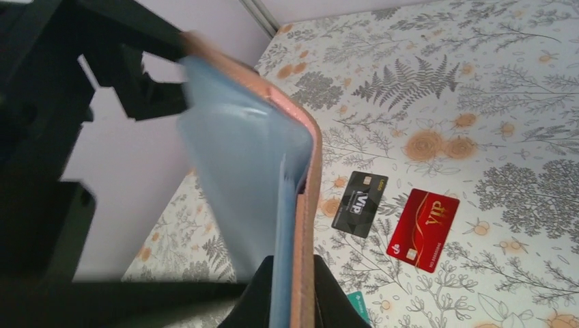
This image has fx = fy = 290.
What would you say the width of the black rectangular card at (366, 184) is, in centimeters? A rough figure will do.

That'd be about 5 centimeters.

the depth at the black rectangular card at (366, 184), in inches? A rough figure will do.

15 inches from the camera.

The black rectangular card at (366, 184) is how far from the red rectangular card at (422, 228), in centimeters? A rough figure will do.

roughly 9 centimeters

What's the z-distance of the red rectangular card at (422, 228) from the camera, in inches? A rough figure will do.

Somewhere near 13 inches.

